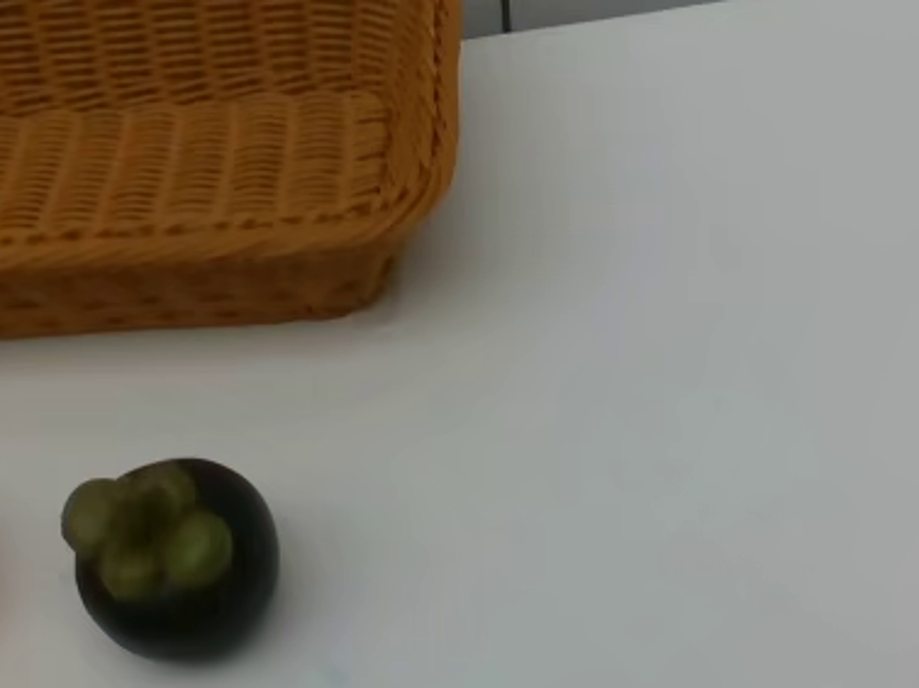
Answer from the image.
Thinking about their actual sizes, which is smaller, the orange-tan basket at pixel (174, 140) or the mangosteen?
(A) the orange-tan basket
(B) the mangosteen
B

To reach where the mangosteen sits, must the orange-tan basket at pixel (174, 140) move closer to the camera or farther from the camera?
(A) closer
(B) farther
A

The orange-tan basket at pixel (174, 140) stays where it is. Does the mangosteen need to move up or down in the image to get there?
(A) up
(B) down
A

Does the mangosteen have to shift right or left so it's in the horizontal middle of the photo?
(A) right
(B) left
A

